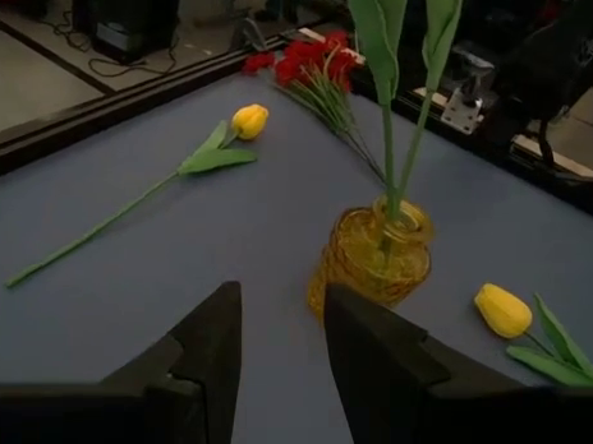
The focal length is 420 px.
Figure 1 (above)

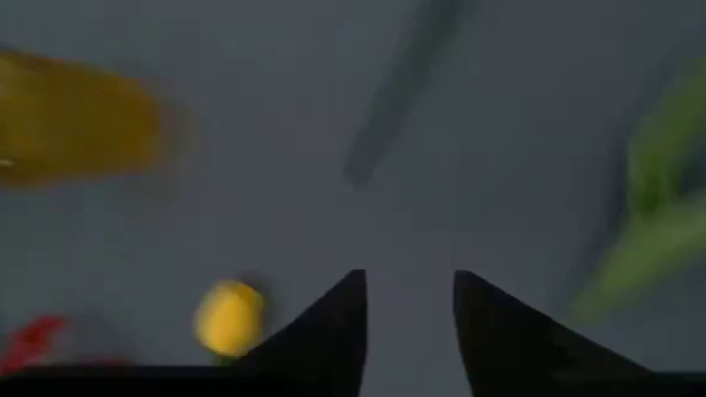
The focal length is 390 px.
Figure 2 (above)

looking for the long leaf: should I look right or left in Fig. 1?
right
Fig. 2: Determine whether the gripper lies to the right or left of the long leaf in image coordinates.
left
